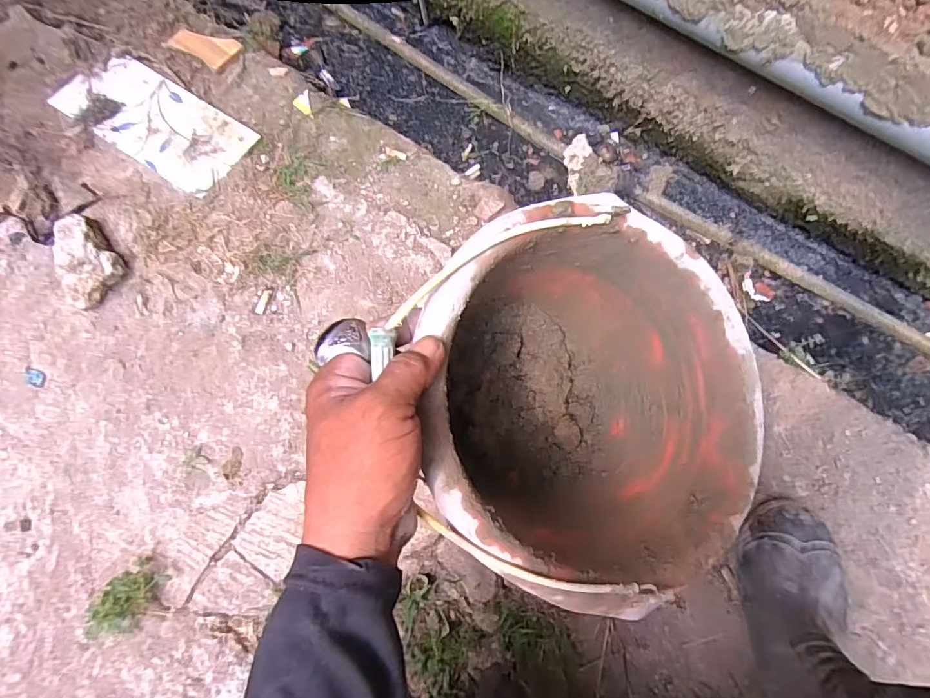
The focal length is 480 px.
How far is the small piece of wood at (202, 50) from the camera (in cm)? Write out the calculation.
Endpoints: (178, 30), (233, 60)
Physical span ~ 8.3 cm
Span in pixels = sqrt((233 - 178)**2 + (60 - 30)**2) = 63 px
Distance = focal length * physical span / span in pixels = 480 * 8.3 / 63 = 63.2 cm
